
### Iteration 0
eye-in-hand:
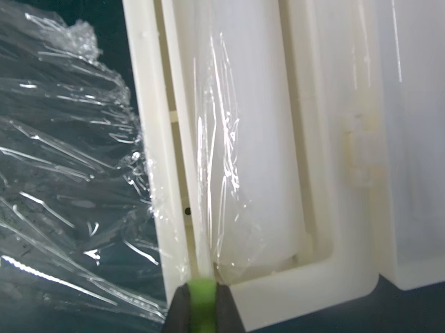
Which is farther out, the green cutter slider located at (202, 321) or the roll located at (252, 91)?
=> roll
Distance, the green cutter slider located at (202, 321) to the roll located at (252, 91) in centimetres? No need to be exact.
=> 9
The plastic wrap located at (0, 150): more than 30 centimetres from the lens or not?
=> no

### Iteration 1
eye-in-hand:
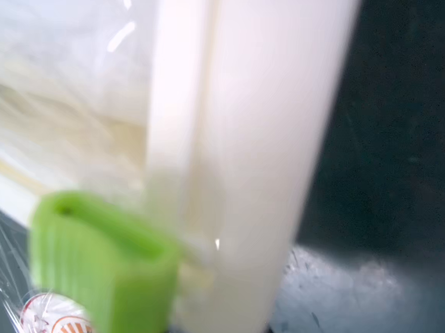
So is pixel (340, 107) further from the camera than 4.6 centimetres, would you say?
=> yes
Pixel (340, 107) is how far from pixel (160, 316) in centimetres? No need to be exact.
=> 9
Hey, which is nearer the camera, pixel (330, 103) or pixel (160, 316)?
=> pixel (160, 316)
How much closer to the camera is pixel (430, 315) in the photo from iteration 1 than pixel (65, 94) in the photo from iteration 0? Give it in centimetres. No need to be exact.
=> 4
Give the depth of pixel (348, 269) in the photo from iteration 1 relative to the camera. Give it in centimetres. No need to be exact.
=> 11
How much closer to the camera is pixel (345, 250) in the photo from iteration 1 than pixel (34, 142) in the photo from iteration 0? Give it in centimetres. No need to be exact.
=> 3
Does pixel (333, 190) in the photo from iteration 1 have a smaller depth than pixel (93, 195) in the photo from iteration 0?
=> yes
